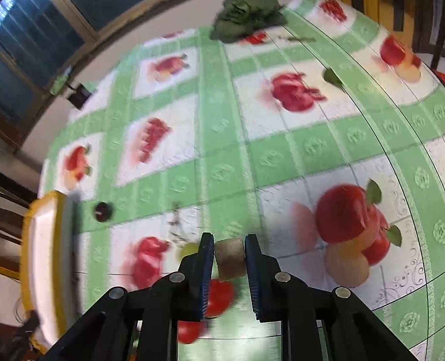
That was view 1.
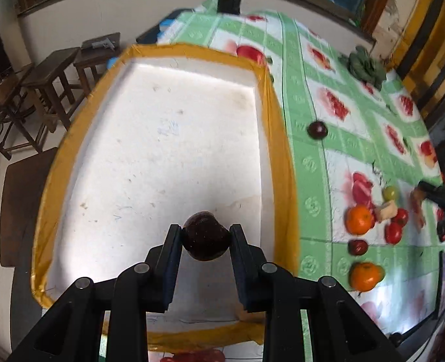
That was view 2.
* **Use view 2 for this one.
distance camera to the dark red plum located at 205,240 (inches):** 4.2
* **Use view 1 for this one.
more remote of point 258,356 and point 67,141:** point 67,141
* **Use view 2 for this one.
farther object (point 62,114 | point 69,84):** point 69,84
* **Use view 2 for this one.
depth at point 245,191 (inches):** 7.9
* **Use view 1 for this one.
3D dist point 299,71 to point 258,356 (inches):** 13.6
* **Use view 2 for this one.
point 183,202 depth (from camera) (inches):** 7.1
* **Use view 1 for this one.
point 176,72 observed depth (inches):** 14.4
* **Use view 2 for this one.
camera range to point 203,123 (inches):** 8.8
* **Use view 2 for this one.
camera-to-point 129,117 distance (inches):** 7.8
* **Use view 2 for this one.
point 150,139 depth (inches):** 7.8
